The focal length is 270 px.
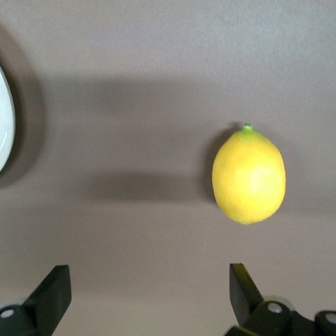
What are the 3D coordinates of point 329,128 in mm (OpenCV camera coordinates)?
(155, -38, 258)

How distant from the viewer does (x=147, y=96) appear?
0.259 metres

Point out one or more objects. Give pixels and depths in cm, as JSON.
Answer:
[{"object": "lemon", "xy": [248, 176], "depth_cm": 21.4}]

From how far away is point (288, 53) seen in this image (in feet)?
0.777

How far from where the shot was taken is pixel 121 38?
0.796 feet

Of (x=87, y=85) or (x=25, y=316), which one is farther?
(x=87, y=85)

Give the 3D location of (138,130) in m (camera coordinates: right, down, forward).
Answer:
(-0.029, -0.037, 0.272)

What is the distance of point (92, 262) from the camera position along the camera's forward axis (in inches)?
13.27

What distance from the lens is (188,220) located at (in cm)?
30.6

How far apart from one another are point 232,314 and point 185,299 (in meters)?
0.066

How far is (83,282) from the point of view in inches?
13.80

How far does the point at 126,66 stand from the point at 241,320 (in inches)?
8.67

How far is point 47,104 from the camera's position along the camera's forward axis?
269 mm

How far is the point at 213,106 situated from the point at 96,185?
0.150 m

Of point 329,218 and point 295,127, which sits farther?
point 329,218

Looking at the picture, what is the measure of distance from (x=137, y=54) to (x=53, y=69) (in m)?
0.082

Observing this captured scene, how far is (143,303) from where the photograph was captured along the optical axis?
356 millimetres

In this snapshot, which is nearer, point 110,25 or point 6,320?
point 6,320
